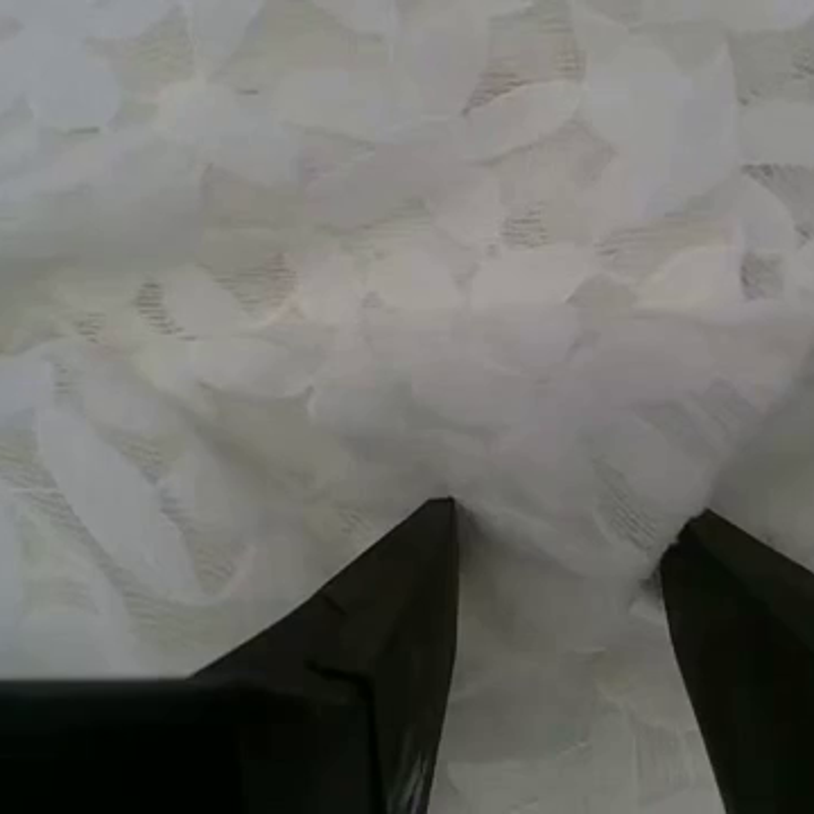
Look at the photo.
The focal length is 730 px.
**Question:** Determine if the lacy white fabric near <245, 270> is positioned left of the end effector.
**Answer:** yep

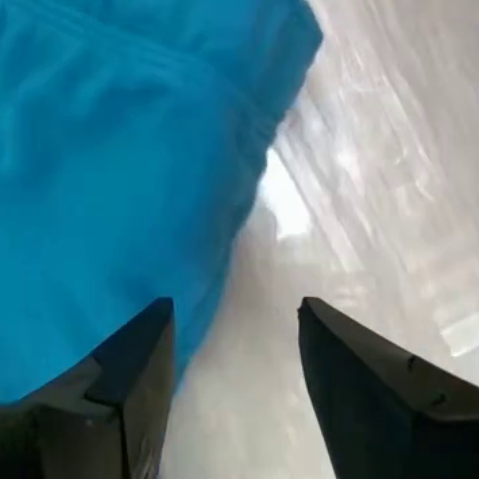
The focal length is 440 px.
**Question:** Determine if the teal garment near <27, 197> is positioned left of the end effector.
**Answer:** yep

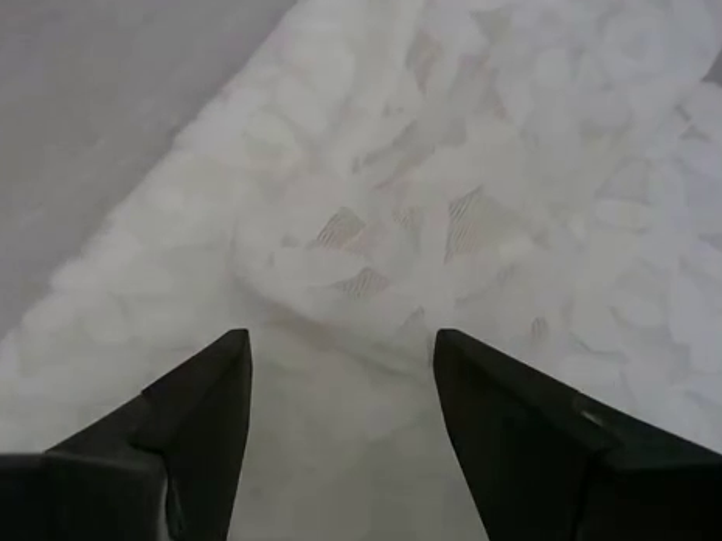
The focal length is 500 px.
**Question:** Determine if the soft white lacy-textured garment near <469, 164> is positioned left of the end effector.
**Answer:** nope

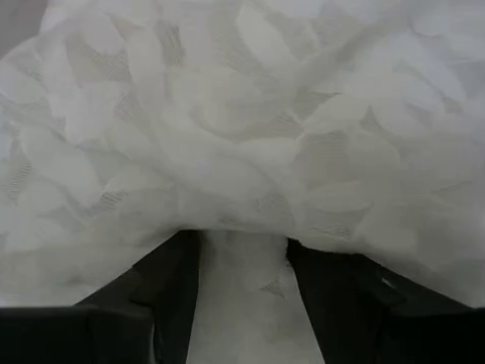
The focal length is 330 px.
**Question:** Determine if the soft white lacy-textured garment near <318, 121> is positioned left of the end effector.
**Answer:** nope

